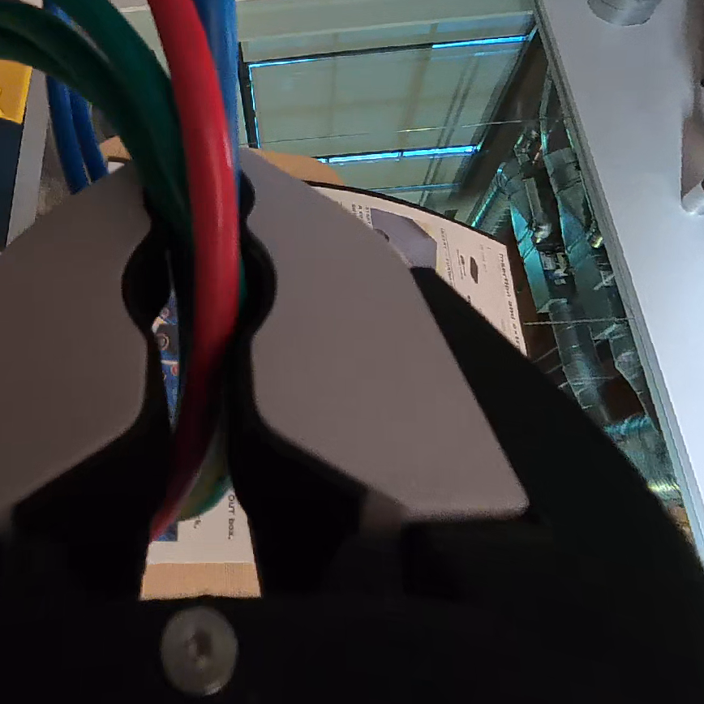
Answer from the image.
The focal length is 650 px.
foreground pick, point (490, 337) vs point (170, 529): point (490, 337)
point (191, 173) camera distance: 8.7 cm
point (159, 336) observed depth: 44.8 cm
